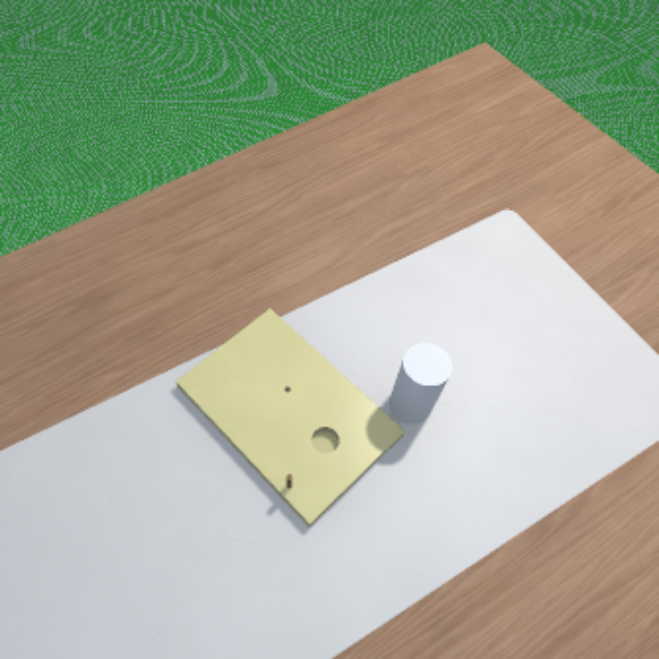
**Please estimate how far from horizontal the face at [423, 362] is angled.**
0 degrees.

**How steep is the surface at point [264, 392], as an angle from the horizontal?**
0 degrees.

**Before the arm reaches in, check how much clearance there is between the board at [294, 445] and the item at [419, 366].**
0.7 cm.

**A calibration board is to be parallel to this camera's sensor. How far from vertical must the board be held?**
59 degrees.

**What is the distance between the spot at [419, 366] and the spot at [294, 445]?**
10.9 cm.

